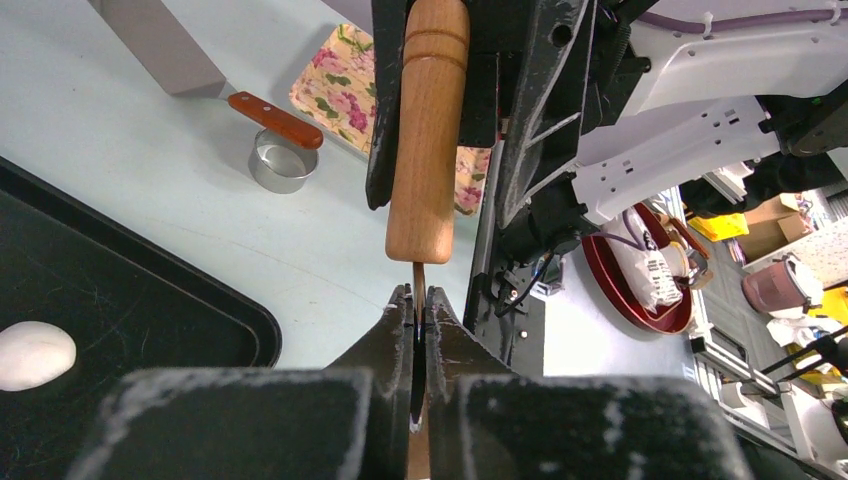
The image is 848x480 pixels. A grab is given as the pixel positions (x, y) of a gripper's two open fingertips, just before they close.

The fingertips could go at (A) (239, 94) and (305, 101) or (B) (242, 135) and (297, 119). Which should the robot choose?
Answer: B

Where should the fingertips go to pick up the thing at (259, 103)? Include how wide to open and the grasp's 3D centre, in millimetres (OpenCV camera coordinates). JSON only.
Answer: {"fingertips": [[259, 147], [327, 149]], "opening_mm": 70, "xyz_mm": [-132, -92, 431]}

